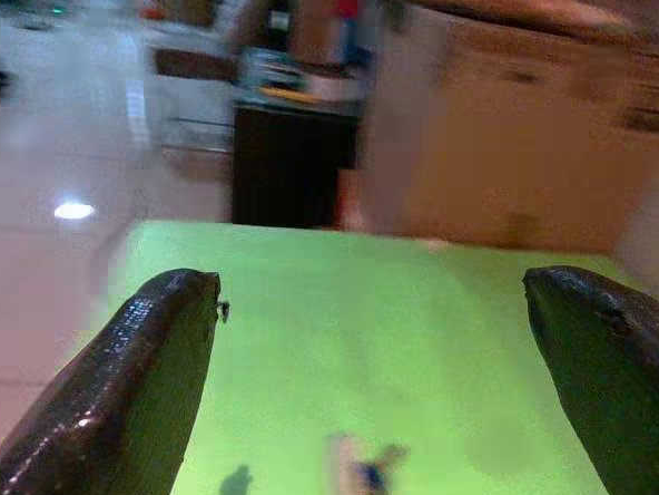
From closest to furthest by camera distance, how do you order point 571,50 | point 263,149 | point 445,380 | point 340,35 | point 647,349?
point 647,349 < point 445,380 < point 571,50 < point 263,149 < point 340,35

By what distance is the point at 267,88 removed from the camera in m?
0.906

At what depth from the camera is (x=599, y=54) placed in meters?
0.453

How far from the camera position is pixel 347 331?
0.397 m

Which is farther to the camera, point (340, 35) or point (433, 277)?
point (340, 35)

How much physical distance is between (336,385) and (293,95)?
0.686 m

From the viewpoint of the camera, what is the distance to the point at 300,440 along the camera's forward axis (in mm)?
299

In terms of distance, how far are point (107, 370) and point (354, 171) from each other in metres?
0.853

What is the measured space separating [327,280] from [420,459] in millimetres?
197

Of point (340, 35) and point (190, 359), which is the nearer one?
point (190, 359)

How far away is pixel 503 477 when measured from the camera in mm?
300

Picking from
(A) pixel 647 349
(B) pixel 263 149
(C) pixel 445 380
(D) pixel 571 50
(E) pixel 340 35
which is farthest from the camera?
(E) pixel 340 35

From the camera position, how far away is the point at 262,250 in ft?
1.574

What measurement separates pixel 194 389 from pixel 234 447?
22.8 centimetres

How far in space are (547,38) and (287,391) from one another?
417mm

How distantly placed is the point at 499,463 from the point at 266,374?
17.5 centimetres

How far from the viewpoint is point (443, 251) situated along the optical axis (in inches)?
21.07

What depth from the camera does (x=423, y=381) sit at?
361 mm

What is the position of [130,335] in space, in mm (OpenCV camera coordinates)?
(-30, 13, 69)

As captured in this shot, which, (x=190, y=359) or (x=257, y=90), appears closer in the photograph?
(x=190, y=359)

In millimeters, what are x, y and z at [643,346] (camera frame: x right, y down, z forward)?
(46, 14, 65)

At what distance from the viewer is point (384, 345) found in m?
0.389

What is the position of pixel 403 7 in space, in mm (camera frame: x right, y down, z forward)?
(103, -331, 613)
